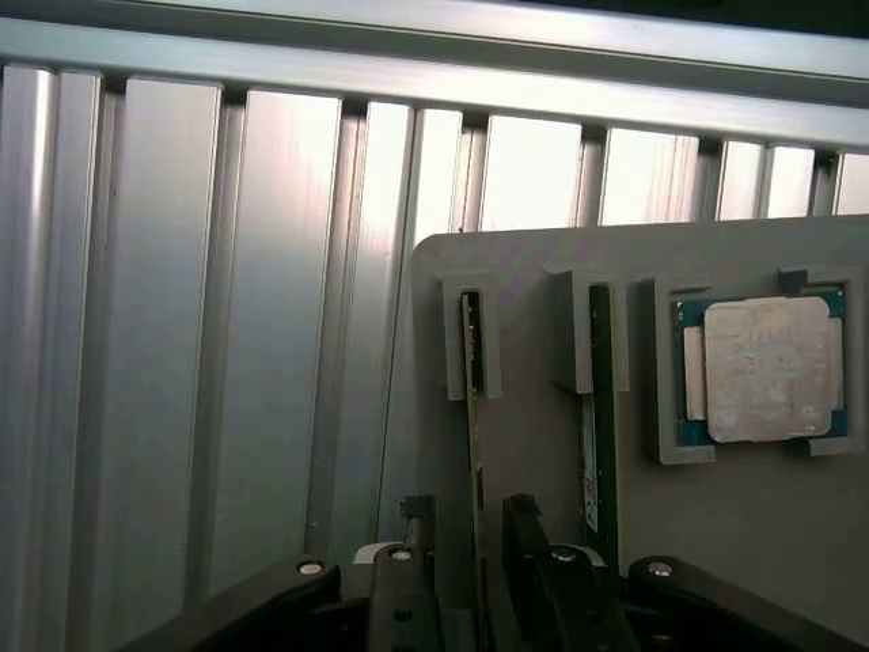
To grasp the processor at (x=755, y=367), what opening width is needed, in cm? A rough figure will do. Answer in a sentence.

The breadth of the processor at (x=755, y=367) is about 5cm.

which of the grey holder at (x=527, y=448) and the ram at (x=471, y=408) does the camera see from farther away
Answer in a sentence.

For the grey holder at (x=527, y=448) versus the ram at (x=471, y=408), the deeper object is the grey holder.

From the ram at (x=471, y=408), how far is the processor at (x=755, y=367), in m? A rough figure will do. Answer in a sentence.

The estimated distance from the processor at (x=755, y=367) to the ram at (x=471, y=408) is 0.09m.

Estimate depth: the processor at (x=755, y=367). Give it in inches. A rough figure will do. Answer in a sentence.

Looking through the camera, the processor at (x=755, y=367) is about 6in away.

